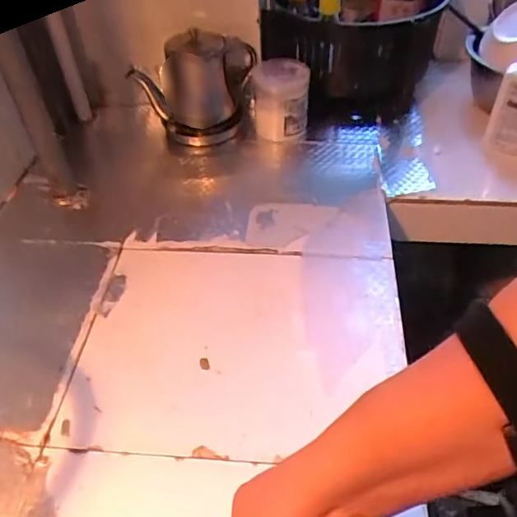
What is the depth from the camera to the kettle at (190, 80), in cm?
74.4
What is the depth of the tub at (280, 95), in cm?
74.8
